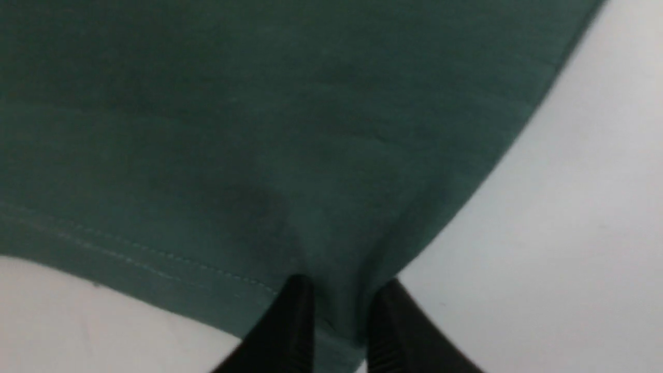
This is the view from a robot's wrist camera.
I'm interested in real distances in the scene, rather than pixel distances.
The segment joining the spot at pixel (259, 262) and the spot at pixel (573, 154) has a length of 85 mm.
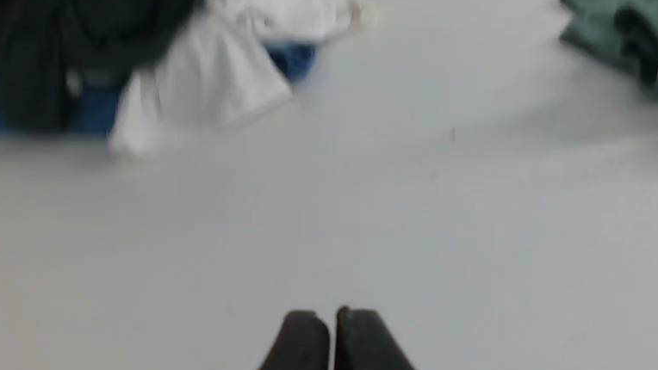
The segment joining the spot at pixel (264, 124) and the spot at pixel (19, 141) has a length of 239 mm.
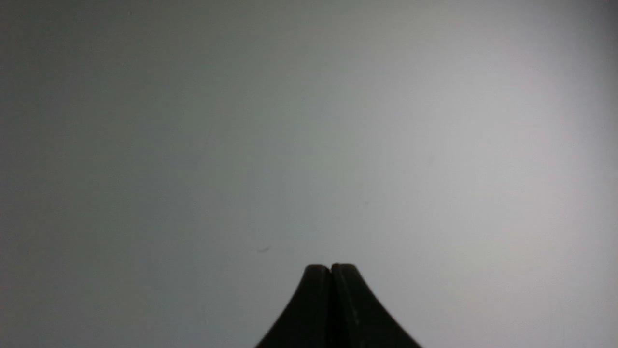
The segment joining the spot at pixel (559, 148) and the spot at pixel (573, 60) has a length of 109 mm.
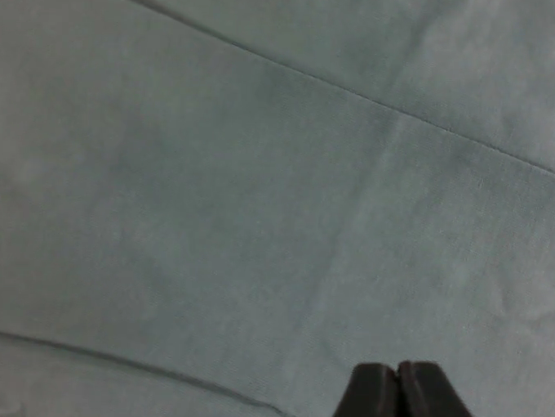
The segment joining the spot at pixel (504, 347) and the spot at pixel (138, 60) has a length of 163 mm.
